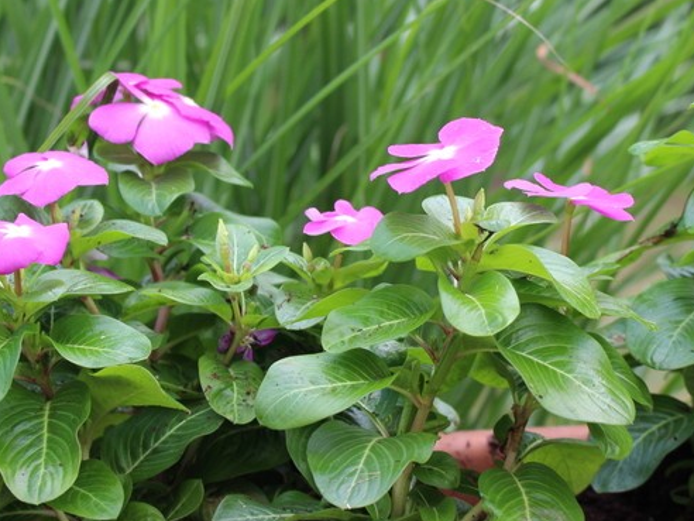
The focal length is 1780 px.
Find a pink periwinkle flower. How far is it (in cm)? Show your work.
Location: (157, 120)
Opposite edges: (93, 110), (232, 133)
Size in pixels = √((232 - 93)² + (133 - 110)²) = 141 px
Physical size ≈ 4.8 cm
Depth = focal length · physical size / size in pixels = 1780 · 4.8 / 141 = 60.6 cm
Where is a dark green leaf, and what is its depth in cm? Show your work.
Location: (318, 386)
Opposite edges: (256, 407), (385, 364)
Size in pixels = √((385 - 256)² + (407 - 364)²) = 136 px
Physical size ≈ 4.2 cm
Depth = focal length · physical size / size in pixels = 1780 · 4.2 / 136 = 55.0 cm
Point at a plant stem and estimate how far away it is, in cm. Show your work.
Location: (422, 415)
Opposite edges: (391, 517), (447, 184)
Size in pixels = √((447 - 391)² + (517 - 184)²) = 338 px
Physical size ≈ 10.9 cm
Depth = focal length · physical size / size in pixels = 1780 · 10.9 / 338 = 57.4 cm
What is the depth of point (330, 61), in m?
0.819
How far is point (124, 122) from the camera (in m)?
0.609
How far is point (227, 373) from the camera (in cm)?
58.6
